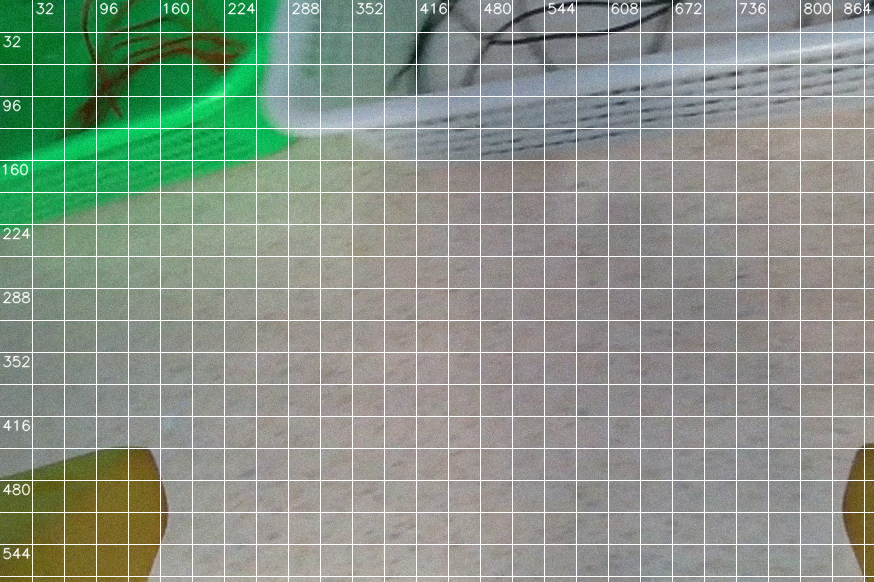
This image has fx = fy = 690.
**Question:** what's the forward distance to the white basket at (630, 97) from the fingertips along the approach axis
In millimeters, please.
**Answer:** 247

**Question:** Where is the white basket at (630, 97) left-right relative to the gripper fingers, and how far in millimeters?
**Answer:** 62 to the right

